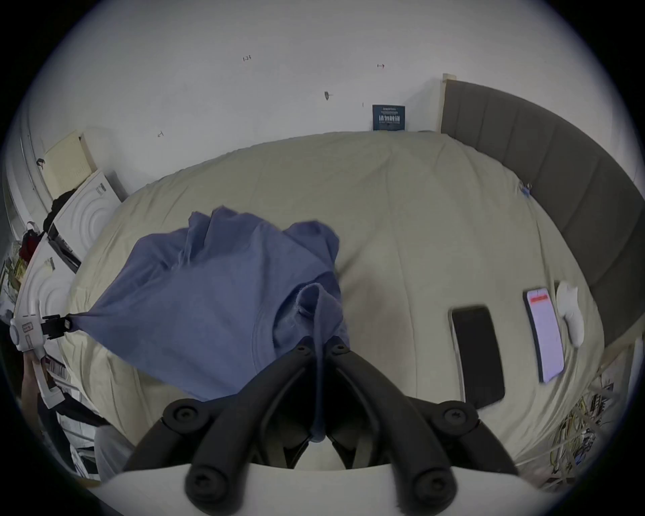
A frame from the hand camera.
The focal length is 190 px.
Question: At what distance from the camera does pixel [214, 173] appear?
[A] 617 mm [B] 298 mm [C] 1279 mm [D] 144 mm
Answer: [A] 617 mm

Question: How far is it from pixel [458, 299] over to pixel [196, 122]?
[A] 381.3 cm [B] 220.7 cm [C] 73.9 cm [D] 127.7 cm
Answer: [D] 127.7 cm

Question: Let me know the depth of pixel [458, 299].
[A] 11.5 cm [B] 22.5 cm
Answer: [B] 22.5 cm

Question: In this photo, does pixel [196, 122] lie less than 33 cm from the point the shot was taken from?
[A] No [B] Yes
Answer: [A] No

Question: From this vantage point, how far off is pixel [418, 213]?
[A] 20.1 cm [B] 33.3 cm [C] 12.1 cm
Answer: [B] 33.3 cm

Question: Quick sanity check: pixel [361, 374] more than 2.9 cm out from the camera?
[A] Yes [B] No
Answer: [A] Yes

